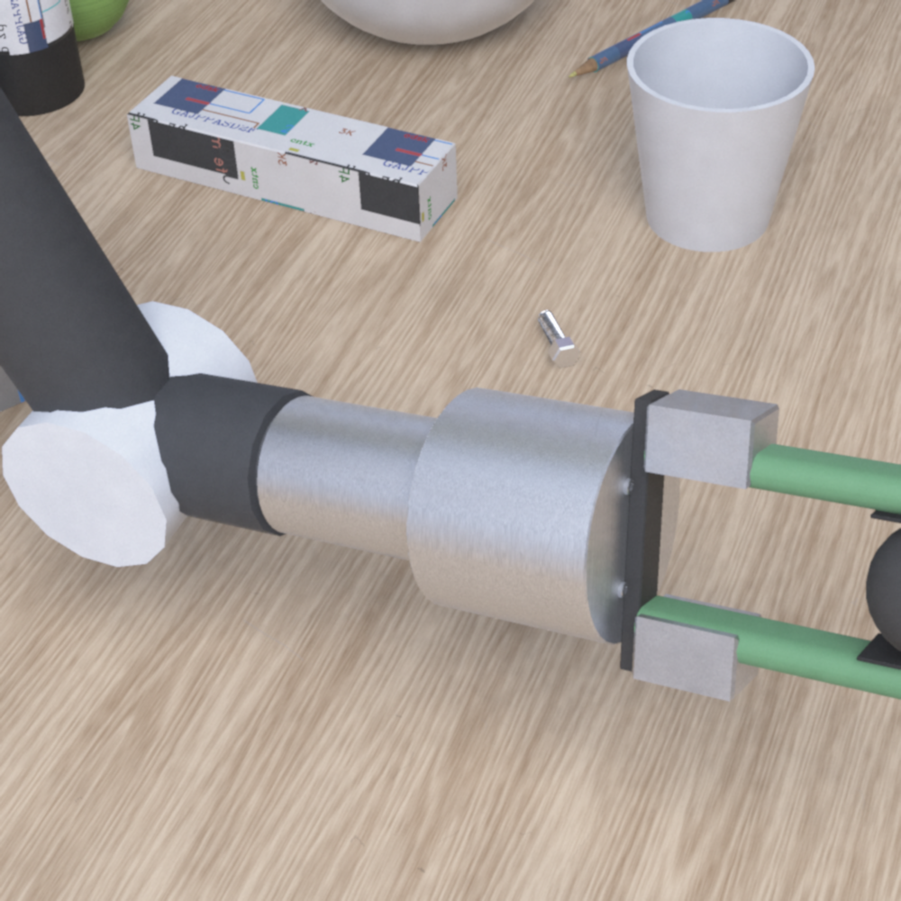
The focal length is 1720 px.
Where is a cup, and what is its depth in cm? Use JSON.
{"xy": [714, 150], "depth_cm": 82.3}
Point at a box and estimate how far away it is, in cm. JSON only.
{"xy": [295, 157], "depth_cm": 89.0}
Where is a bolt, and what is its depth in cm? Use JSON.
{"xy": [558, 341], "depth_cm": 80.5}
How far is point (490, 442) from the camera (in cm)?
53.5
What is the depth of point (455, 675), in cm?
67.3
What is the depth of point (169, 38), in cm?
105.6
